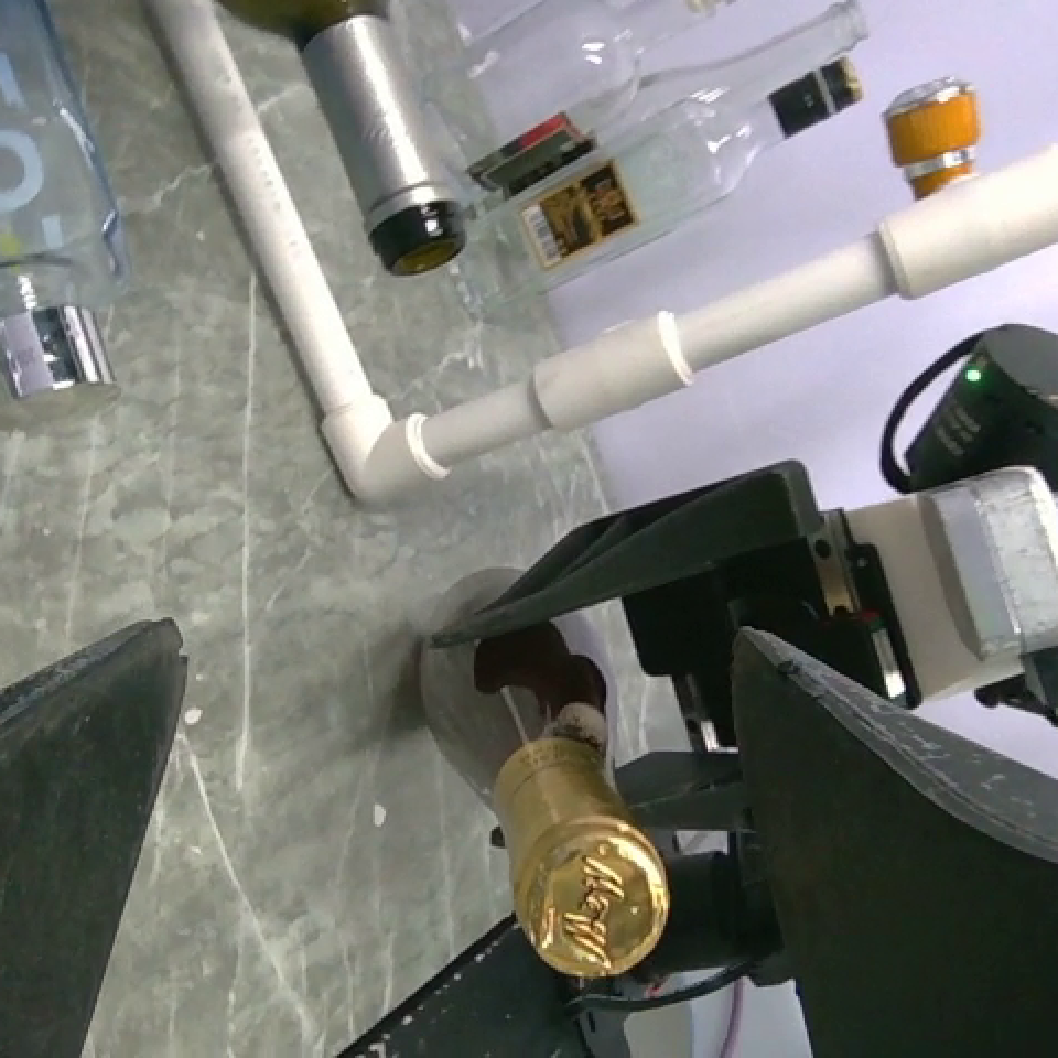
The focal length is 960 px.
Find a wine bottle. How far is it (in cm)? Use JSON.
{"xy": [629, 192], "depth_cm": 60.4}
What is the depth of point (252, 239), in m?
0.458
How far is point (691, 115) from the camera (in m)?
0.586
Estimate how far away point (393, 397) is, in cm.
54.0
